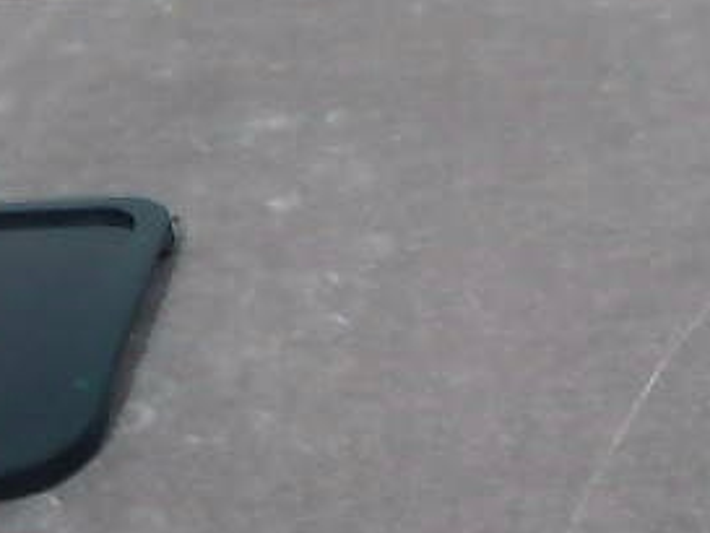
Range to pixel (659, 94)?
53.6 centimetres
Distance of pixel (591, 198) from the lens?
45.2 centimetres
Based on this photo, what's the distance between pixel (659, 94) and pixel (539, 339)?
21.2 centimetres
Where along the depth axis is pixel (542, 287), counting from the camera?
39.7 centimetres
farther from camera: pixel (422, 136) than pixel (539, 339)? (Y/N)
Y
What distance is pixel (399, 248) from the camera at?
42.7 centimetres
